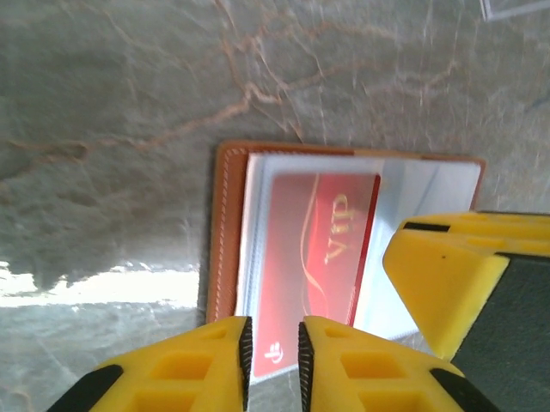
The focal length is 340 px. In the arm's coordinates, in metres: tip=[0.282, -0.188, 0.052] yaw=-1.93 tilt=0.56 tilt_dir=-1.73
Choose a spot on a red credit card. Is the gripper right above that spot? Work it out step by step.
Red credit card: at (321, 214)
Where the gripper would land: (221, 272)
Error right in the picture ≈ 0.041 m
Error up in the picture ≈ 0.016 m
Picture right, in the arm's axes = (cos(yaw), sin(yaw)) = (cos(-1.93), sin(-1.93)) = (-0.352, -0.936)
Picture up, in the arm's axes = (-sin(yaw), cos(yaw)) = (0.936, -0.352)
Move = error right × picture right + error up × picture up = 0.041 × (-0.352, -0.936) + 0.016 × (0.936, -0.352) = (0.001, -0.044) m
New position = tip + move = (0.282, -0.188) + (0.001, -0.044) = (0.283, -0.232) m
Length of the move = √(0.001² + (-0.044)²) = 0.044 m
Lined up (within 0.02 m)? 0.044 ≥ 0.02, so no
